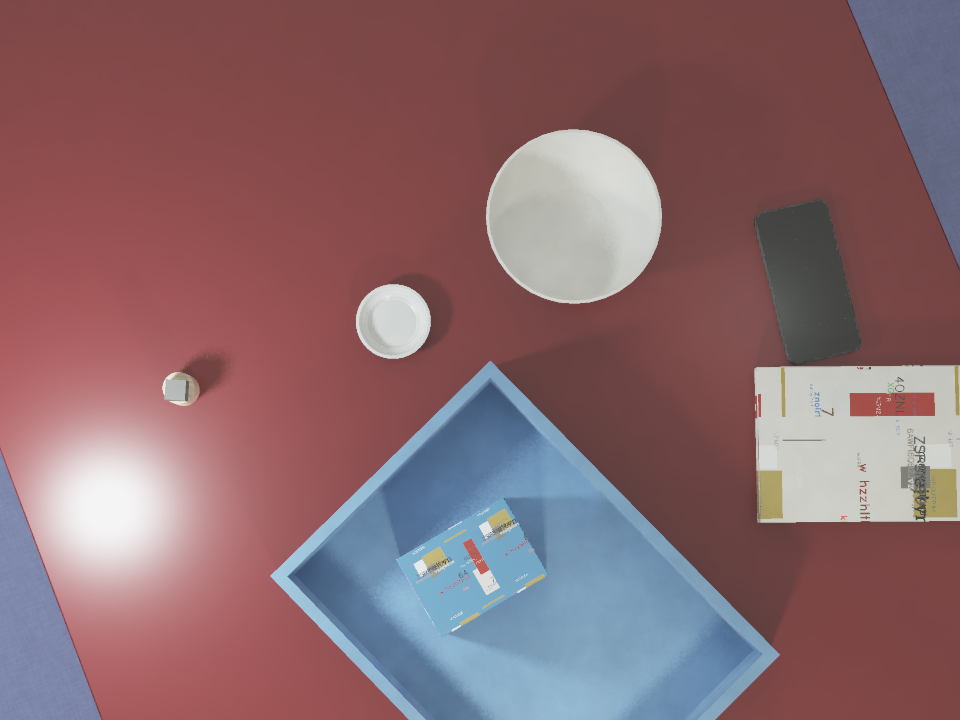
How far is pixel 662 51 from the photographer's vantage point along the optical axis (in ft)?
6.87

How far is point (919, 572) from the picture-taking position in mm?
2049

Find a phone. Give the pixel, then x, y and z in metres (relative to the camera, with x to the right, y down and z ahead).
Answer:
[807, 282], at (0.332, -0.079, 2.065)

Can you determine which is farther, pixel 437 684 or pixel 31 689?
pixel 31 689

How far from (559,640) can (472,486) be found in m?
0.18

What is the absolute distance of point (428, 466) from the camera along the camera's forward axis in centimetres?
205.9

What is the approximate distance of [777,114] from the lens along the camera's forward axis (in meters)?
2.09

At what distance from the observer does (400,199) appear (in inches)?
82.06

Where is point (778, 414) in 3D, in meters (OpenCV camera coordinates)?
(0.299, 0.055, 2.038)

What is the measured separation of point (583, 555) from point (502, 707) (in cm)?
17.2

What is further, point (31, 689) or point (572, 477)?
point (31, 689)

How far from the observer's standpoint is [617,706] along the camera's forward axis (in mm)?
2038

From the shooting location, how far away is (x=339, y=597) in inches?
80.68

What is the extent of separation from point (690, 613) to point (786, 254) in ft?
1.23

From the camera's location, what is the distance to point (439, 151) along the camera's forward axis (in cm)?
208.8

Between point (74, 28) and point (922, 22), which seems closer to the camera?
point (74, 28)

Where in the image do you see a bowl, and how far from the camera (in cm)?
(393, 321), 207.0 cm

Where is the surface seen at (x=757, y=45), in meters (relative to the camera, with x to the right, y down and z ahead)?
(0.285, -0.324, 2.093)

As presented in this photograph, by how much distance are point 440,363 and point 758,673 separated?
17.43 inches
